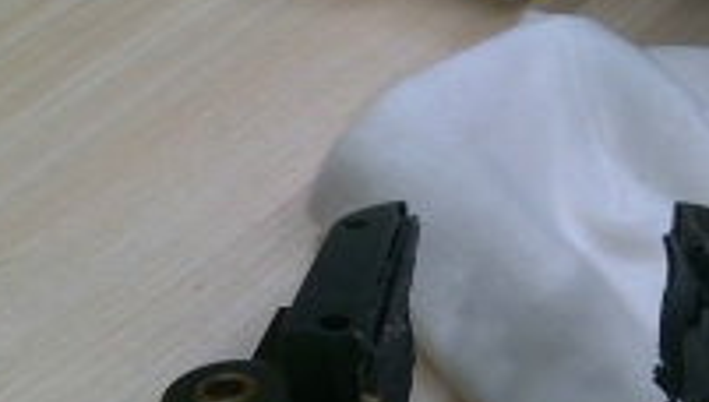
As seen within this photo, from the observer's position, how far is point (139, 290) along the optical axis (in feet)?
0.466

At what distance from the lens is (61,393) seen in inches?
5.24

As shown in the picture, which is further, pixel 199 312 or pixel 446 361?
pixel 199 312

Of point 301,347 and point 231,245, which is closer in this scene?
point 301,347

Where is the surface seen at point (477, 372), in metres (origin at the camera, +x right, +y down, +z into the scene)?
(0.018, 0.025, 0.108)

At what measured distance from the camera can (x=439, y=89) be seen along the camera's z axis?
0.110m

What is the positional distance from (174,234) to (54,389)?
3.3 centimetres

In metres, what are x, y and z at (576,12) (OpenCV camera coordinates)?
(0.052, -0.044, 0.175)

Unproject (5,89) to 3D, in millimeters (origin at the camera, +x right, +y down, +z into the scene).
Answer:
(-68, -22, 165)

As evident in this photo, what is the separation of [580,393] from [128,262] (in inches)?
3.38

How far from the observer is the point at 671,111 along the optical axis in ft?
0.357

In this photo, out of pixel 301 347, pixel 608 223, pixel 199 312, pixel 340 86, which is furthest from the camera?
pixel 340 86

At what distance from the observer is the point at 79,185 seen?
0.153m

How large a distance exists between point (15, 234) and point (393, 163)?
0.258 feet

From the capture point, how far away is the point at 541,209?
0.328 feet

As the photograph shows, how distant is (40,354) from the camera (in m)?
0.137

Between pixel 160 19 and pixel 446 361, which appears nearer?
pixel 446 361

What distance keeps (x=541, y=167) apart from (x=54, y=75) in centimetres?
10.8

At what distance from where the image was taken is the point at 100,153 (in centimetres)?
15.7

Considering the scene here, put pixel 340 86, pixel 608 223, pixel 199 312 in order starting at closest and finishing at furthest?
pixel 608 223 < pixel 199 312 < pixel 340 86

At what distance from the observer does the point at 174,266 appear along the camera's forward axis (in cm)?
14.4

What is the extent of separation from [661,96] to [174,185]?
0.091m

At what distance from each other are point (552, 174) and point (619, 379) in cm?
2.9
